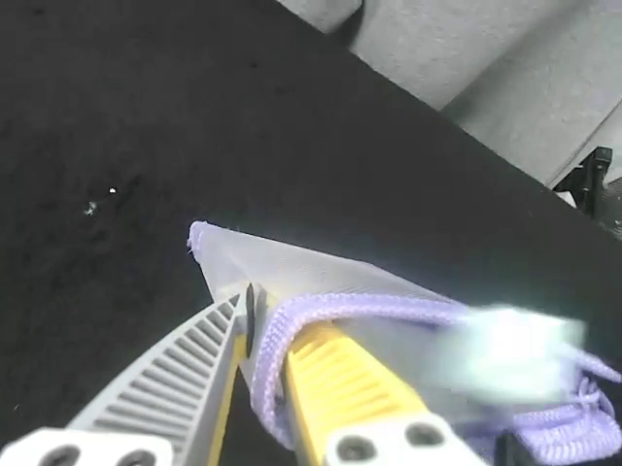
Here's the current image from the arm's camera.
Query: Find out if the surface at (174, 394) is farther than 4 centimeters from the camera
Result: Yep.
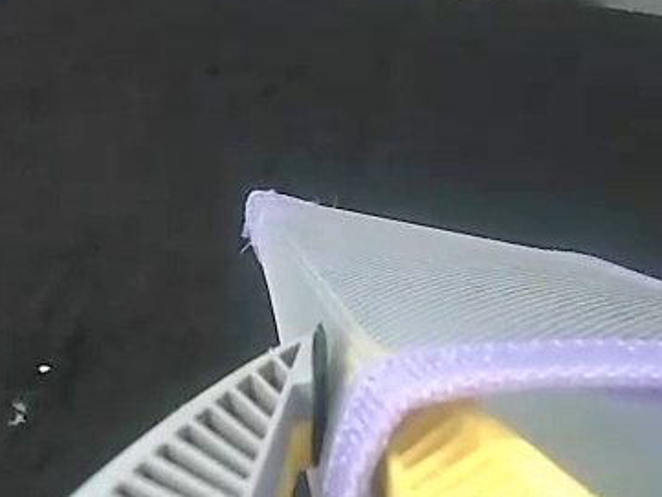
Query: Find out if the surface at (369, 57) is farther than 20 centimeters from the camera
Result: Yep.
